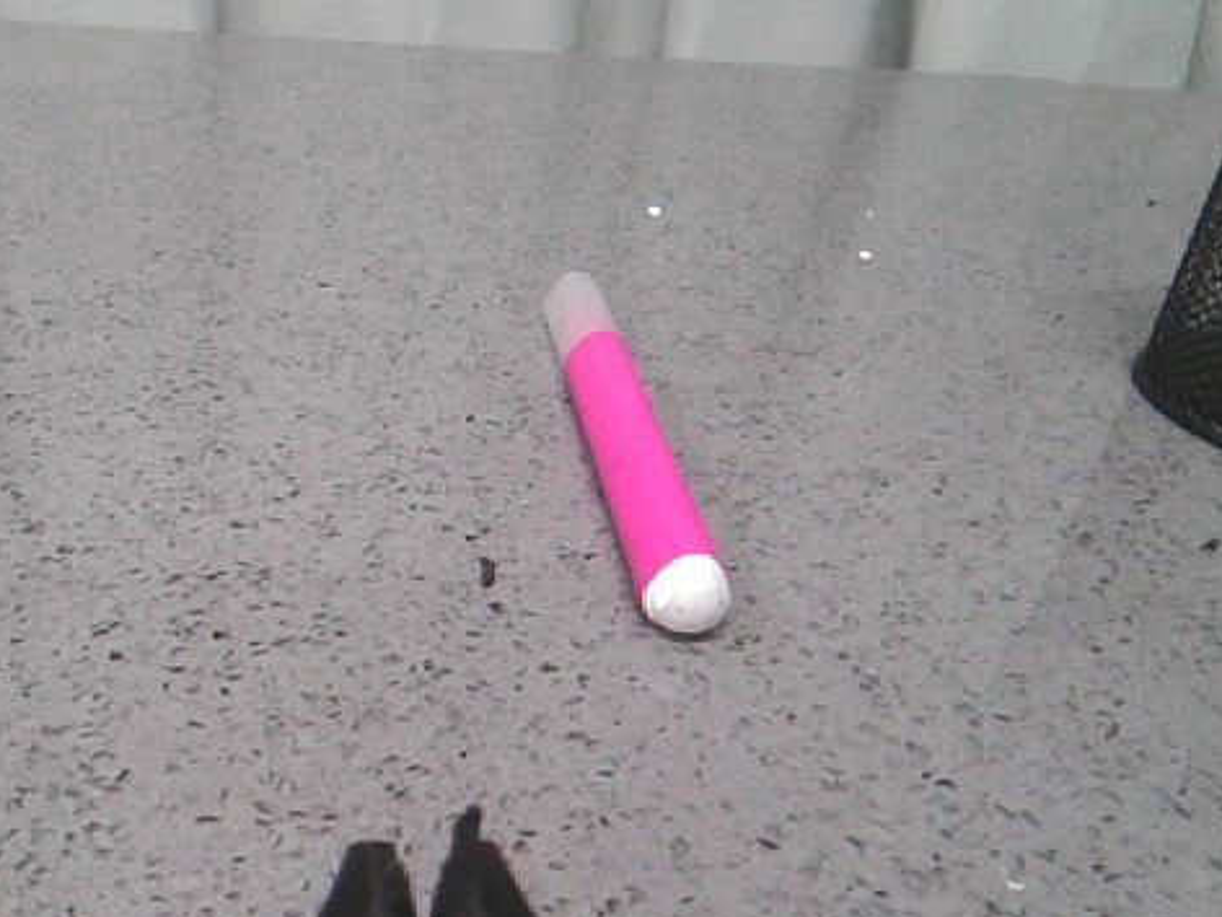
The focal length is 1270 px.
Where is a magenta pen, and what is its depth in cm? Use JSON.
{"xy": [633, 454], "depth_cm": 24.8}
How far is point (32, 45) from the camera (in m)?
0.507
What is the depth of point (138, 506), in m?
0.246
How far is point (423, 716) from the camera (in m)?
0.202
